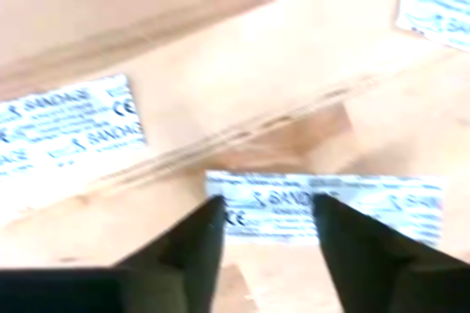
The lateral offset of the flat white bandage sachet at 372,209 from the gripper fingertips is 4.0 cm right.
